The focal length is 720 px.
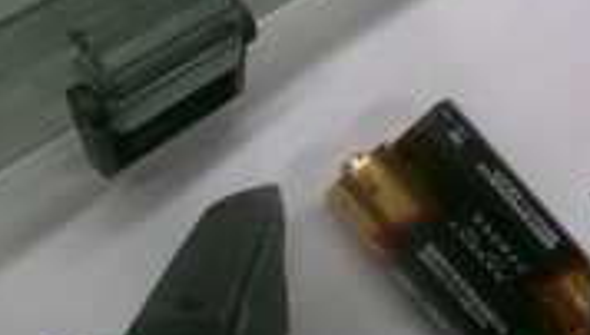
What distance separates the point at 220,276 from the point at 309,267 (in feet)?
0.162

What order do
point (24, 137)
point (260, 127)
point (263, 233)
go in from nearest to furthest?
point (263, 233), point (24, 137), point (260, 127)

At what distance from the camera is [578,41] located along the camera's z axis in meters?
0.150

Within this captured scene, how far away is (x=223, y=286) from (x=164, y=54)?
0.035 meters

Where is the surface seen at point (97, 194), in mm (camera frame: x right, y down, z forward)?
(-32, 4, 121)

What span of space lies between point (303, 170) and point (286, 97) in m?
0.014

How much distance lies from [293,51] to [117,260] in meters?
0.049

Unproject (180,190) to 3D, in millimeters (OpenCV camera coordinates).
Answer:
(-19, 4, 124)

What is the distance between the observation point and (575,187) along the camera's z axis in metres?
0.140

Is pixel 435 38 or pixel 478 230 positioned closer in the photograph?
pixel 478 230

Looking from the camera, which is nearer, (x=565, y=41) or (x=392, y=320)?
(x=392, y=320)

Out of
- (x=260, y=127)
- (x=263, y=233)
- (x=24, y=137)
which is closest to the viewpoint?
(x=263, y=233)

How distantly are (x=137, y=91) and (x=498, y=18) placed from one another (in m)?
0.083

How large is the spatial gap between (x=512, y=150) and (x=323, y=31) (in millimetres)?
44

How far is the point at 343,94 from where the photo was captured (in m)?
0.135

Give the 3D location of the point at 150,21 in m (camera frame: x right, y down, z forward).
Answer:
(-0.018, -0.018, 0.093)

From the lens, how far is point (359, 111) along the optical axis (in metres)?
0.135

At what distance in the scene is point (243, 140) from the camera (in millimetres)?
128

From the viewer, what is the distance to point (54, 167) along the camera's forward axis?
12.1 cm

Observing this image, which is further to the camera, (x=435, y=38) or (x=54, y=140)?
(x=435, y=38)

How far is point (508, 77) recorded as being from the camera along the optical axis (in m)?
0.144

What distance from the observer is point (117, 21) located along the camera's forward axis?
9.1cm

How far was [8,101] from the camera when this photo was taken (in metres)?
0.094
